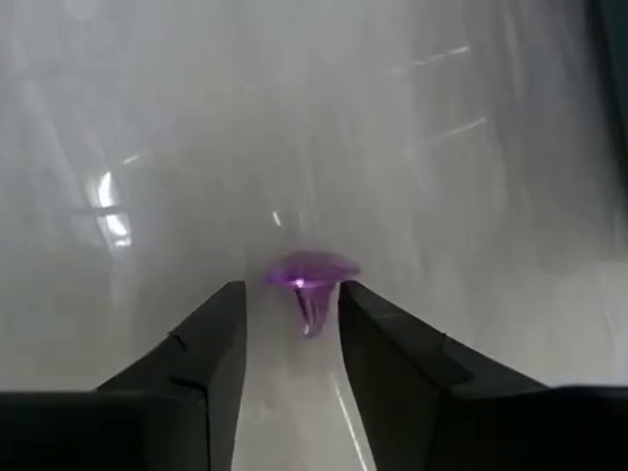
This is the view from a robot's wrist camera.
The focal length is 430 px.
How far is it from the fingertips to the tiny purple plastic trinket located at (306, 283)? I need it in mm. 6 millimetres
